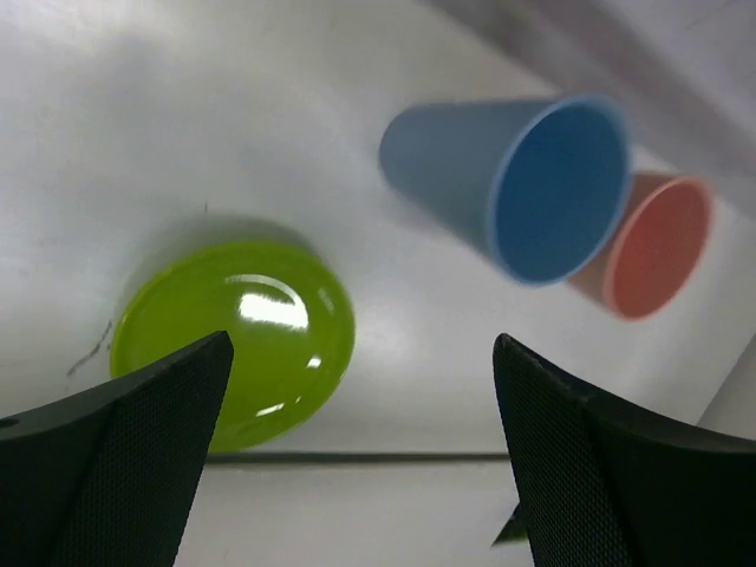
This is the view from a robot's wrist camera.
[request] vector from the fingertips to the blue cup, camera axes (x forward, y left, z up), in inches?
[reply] (4.6, -3.6, 3.2)
